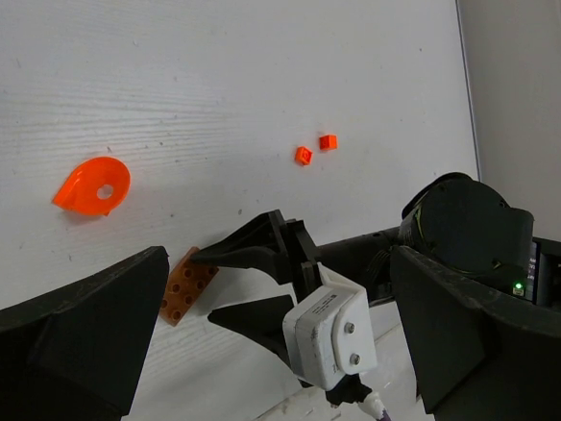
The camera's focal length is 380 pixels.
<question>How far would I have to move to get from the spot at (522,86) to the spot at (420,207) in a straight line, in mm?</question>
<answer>Roughly 688 mm</answer>
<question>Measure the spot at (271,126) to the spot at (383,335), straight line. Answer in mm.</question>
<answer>Roughly 324 mm</answer>
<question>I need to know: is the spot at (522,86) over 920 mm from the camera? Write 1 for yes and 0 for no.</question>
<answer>0</answer>
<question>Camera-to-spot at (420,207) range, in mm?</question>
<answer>Roughly 216 mm</answer>
